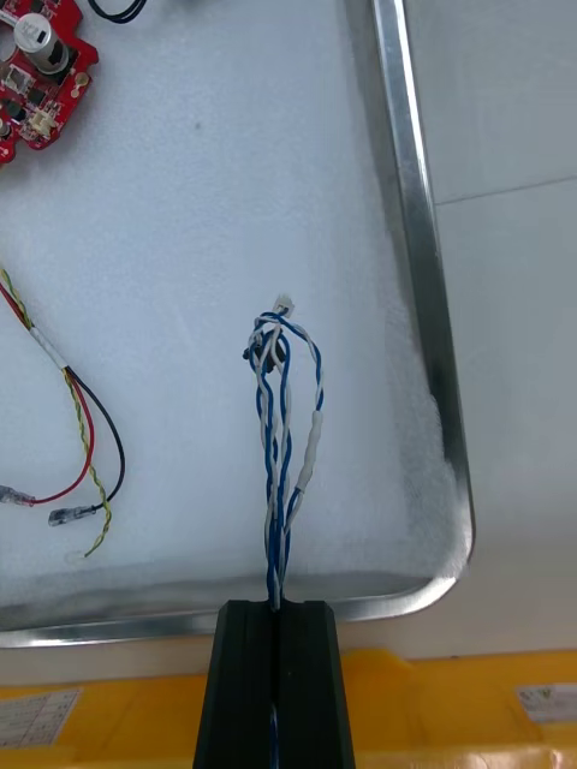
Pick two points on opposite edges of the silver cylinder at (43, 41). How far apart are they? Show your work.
True size ≈ 1.5 cm
Edges: (25, 54), (56, 33)
Size in the image = √((56 - 25)² + (54 - 33)²) = 37 px
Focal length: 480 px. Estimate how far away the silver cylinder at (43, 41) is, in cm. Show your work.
Distance = focal length · true size / size in the image = 480 · 1.5 / 37 = 19.5 cm
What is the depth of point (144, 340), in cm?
22.4
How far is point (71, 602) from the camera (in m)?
0.232
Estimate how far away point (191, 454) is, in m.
0.228
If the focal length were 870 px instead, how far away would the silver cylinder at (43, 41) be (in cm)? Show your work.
Distance = focal length · true size / size in the image = 870 · 1.5 / 37 = 35.3 cm
